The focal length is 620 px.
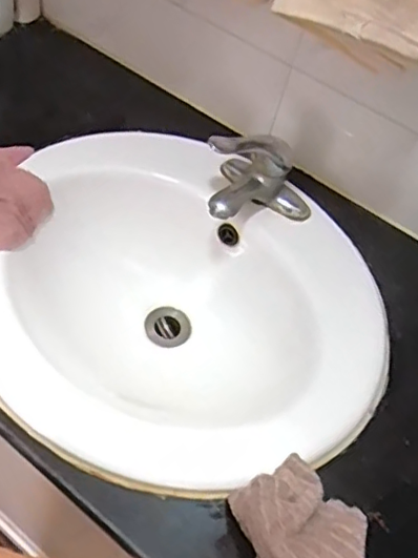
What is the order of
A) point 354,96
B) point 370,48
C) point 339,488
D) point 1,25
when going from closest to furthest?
point 370,48 → point 339,488 → point 354,96 → point 1,25

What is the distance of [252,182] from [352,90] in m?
0.166

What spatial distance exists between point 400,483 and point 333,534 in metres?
0.131

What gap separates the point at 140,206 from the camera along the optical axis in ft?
2.652

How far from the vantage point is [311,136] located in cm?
83.6

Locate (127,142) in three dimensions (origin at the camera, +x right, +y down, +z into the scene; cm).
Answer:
(-11.1, -18.7, 83.2)

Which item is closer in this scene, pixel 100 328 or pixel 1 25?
pixel 100 328

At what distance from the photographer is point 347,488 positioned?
2.004 ft

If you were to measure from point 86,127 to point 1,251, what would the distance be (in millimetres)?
249

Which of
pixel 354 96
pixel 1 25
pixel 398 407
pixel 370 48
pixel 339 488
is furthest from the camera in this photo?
pixel 1 25

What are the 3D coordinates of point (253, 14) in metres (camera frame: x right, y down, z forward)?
(0.053, -0.315, 0.718)

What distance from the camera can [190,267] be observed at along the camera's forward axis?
0.830m

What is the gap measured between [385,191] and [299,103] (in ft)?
0.529

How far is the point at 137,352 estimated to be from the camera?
2.712 ft

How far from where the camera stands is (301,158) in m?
0.863

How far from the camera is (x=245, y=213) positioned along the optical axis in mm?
774

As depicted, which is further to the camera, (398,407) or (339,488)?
(398,407)

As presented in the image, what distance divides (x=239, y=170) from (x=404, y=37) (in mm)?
325

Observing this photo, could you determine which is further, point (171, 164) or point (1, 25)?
point (1, 25)

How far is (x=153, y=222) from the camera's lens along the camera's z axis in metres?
0.816

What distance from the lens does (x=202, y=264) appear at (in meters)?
0.829

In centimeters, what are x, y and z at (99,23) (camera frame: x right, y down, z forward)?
(-16.9, -39.5, 92.4)

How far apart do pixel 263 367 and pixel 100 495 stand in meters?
0.305
